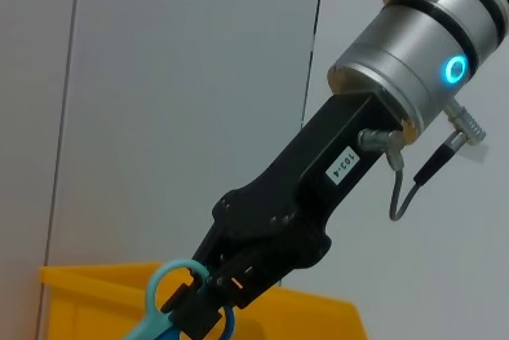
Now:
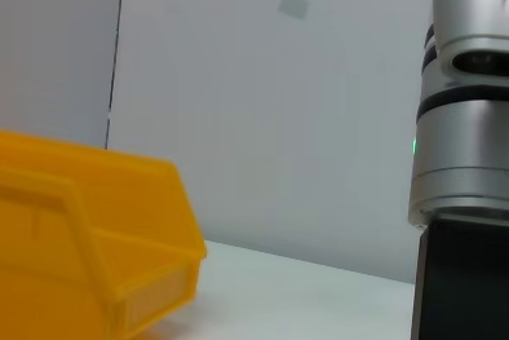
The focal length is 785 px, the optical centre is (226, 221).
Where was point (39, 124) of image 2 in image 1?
hidden
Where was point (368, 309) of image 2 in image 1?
out of view
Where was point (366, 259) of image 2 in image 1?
out of view
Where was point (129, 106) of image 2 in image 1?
hidden
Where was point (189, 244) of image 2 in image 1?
out of view
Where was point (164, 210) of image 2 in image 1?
out of view
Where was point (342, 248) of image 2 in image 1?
out of view
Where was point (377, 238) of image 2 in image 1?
out of view
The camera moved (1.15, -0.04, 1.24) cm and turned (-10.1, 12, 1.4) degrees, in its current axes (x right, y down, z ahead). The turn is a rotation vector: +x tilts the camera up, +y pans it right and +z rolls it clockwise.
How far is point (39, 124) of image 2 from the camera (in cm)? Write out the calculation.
In image 1: hidden, so can't triangulate
Depth by eye ≈ 76.5 cm
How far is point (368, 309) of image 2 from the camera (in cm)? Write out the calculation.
In image 1: out of view, so can't triangulate
Depth by eye ≈ 69.0 cm
